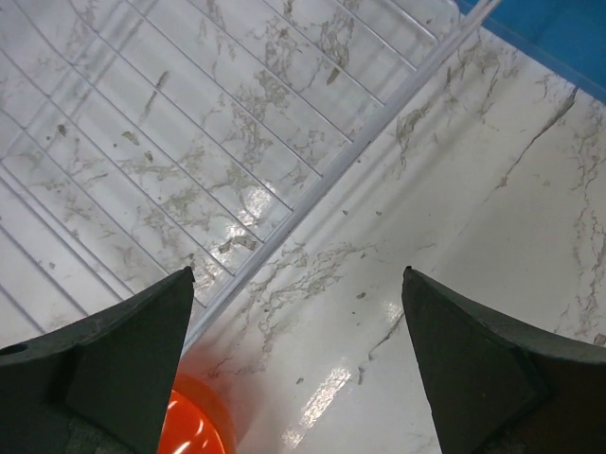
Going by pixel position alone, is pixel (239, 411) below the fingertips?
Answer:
Yes.
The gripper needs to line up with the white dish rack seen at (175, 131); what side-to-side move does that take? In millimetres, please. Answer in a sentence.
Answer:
Measured left/right from the fingertips, the white dish rack seen at (175, 131) sits 92 mm left.
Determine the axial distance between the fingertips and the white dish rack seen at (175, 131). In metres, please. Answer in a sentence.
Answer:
The fingertips would draw even with the white dish rack seen at (175, 131) after a forward move of 0.156 m.
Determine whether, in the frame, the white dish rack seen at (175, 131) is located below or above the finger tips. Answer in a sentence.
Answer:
The white dish rack seen at (175, 131) appears above the finger tips in the frame.
